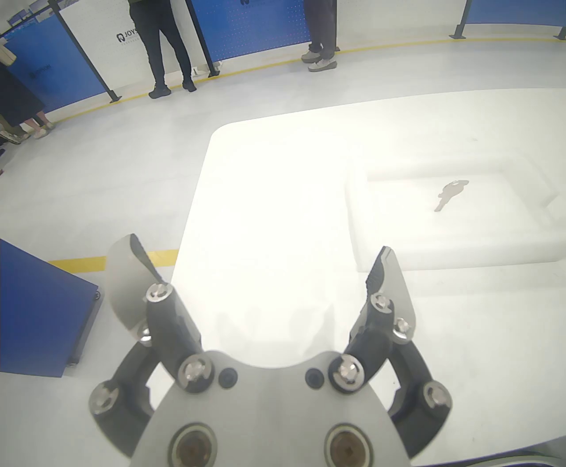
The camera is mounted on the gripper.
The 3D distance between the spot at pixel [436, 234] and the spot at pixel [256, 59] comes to 3063 mm.
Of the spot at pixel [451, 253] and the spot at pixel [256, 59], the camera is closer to the spot at pixel [451, 253].
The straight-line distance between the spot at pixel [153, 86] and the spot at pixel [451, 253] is 3525 mm.
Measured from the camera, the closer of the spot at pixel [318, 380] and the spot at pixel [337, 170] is the spot at pixel [318, 380].
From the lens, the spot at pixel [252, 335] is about 243 mm away.
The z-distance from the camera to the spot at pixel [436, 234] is 256 mm.
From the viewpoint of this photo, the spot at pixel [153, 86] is 2609 mm away.
